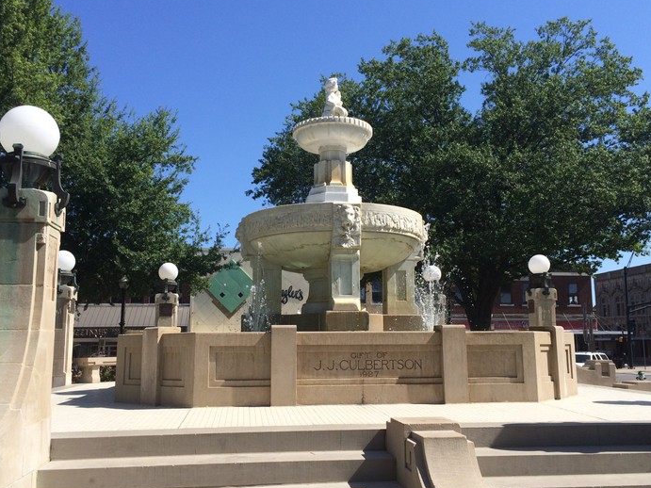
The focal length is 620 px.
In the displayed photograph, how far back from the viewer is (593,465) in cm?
659

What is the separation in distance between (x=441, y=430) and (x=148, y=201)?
2333 centimetres

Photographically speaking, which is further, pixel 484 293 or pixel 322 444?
pixel 484 293

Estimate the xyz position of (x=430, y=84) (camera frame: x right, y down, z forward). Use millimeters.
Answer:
(5257, -8019, 31091)

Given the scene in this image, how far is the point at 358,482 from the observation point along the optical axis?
6.36 metres

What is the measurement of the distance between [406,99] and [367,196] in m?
5.51

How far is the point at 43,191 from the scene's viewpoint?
21.1ft

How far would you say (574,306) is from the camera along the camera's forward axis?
63045 mm

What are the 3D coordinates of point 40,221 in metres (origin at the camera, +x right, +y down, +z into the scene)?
(-2.91, -0.22, 6.31)

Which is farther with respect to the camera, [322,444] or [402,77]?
[402,77]

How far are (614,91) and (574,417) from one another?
89.2 ft

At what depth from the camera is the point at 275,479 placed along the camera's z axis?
6.26 meters

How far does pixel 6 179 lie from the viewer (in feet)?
20.8

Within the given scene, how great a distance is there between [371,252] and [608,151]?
20563mm

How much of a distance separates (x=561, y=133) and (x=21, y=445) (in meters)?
27.7

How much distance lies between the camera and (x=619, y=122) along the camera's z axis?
99.5 feet

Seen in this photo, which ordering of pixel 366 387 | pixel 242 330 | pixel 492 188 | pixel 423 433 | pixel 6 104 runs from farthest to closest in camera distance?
pixel 492 188 > pixel 6 104 > pixel 242 330 > pixel 366 387 > pixel 423 433

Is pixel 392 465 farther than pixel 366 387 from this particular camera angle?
No

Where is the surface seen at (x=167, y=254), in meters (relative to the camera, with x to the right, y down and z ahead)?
(-6.97, 0.48, 27.23)

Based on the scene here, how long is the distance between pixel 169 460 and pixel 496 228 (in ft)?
77.1

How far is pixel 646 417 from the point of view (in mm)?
8744

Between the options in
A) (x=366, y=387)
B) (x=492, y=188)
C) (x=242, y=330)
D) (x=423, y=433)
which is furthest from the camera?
(x=492, y=188)

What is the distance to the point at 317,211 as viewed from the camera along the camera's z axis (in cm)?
1246
